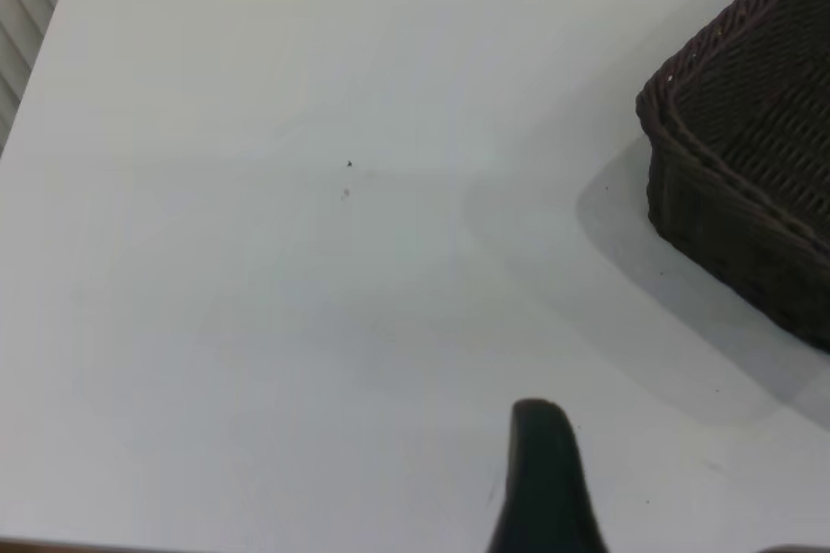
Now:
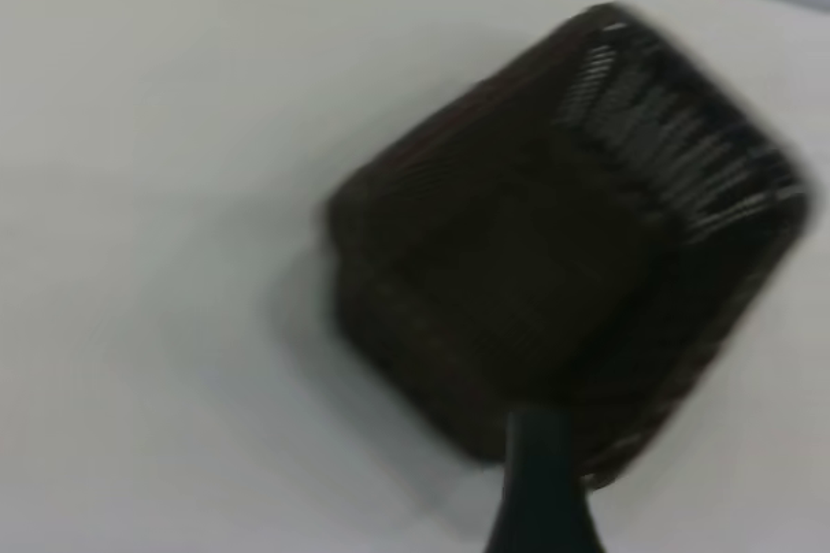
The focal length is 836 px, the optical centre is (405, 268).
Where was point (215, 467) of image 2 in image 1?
[553, 369]
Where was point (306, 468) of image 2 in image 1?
[642, 369]
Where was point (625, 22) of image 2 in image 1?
out of view
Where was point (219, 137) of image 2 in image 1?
[519, 62]
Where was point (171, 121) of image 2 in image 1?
[473, 54]
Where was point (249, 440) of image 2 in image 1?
[583, 343]
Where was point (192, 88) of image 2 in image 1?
[488, 20]
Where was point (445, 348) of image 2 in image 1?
[789, 227]
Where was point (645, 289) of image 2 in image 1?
out of view
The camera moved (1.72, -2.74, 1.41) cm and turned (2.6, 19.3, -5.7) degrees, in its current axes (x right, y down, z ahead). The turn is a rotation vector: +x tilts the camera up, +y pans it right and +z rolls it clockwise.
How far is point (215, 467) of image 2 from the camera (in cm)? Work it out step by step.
Match in image 1: (553, 369)
Lens distortion: small
Corrected for the turn = (553, 369) rotated by (-2.6, -19.3, 5.7) degrees = (256, 408)
Shift in y = 408 - 467 = -59 px
Pixels from centre = 408 - 268 = 140 px
Depth = (focal length * move down - pixels from centre * move ahead) / shift = (836 * (-2.74) - 140 * 1.41) / (-59) = (-2290.64 - 197.4) / (-59) = -2488.04 / (-59) = 42.2 cm
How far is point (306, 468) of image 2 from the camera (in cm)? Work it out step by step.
Match in image 1: (642, 369)
Lens distortion: small
Corrected for the turn = (642, 369) rotated by (-2.6, -19.3, 5.7) degrees = (343, 412)
Shift in y = 412 - 468 = -56 px
Pixels from centre = 412 - 268 = 144 px
Depth = (focal length * move down - pixels from centre * move ahead) / shift = (836 * (-2.74) - 144 * 1.41) / (-56) = (-2290.64 - 203.04) / (-56) = -2493.68 / (-56) = 44.5 cm
